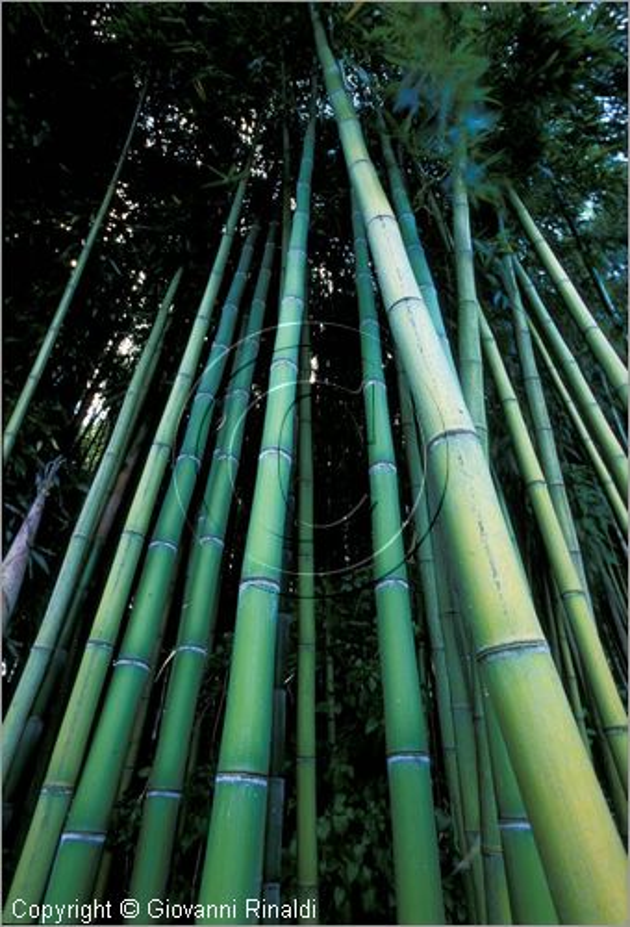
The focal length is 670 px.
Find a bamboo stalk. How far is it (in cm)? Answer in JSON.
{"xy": [197, 614], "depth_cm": 294.7}
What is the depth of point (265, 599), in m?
2.375
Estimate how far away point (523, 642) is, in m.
1.717
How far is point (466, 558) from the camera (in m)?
1.865
